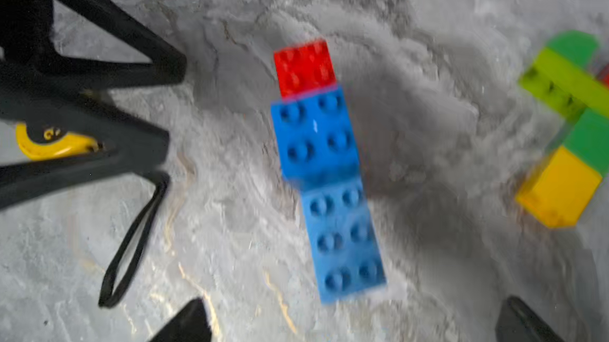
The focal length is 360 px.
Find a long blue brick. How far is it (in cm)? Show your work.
Position in the image: (342, 242)
Edge pixels: (311, 248), (374, 232)
Size in pixels = √((374 - 311)² + (248 - 232)²) = 65 px
Real size ≈ 3.0 cm
Depth = focal length · real size / size in pixels = 360 · 3.0 / 65 = 16.6 cm
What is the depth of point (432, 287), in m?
0.250
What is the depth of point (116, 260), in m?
0.257
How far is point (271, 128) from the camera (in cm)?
29.1
